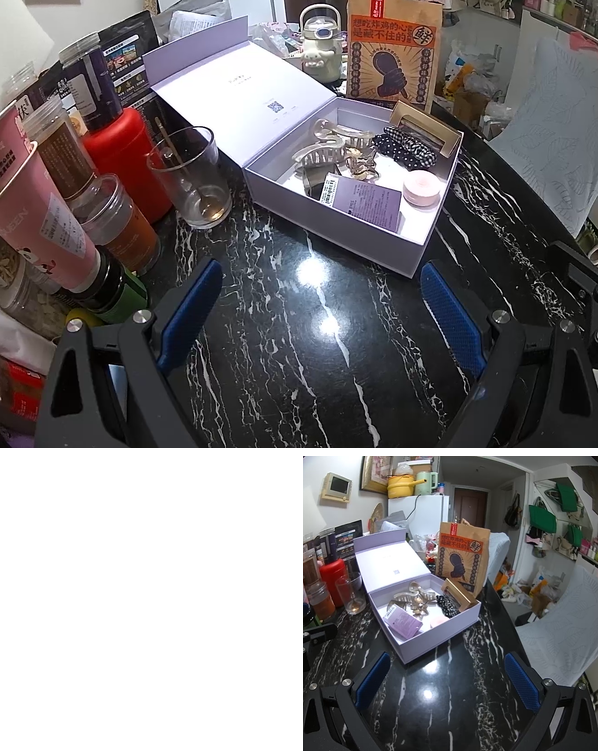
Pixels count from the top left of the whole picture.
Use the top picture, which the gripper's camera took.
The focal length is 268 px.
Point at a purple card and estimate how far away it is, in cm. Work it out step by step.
Pixel: (372, 203)
Opposite edges: (321, 190), (399, 213)
Size in pixels = √((399 − 321)² + (213 − 190)²) = 81 px
Actual size ≈ 9.1 cm
Depth = focal length × actual size / size in pixels = 268 × 9.1 / 81 = 30.1 cm
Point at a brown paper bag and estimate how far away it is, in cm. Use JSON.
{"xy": [393, 48], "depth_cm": 37.7}
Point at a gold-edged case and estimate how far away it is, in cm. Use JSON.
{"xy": [425, 129], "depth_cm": 33.7}
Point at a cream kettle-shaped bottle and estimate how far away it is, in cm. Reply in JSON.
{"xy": [321, 43], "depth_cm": 54.2}
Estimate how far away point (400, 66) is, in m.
0.393
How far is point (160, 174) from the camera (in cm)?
24.5
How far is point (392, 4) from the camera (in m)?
0.326
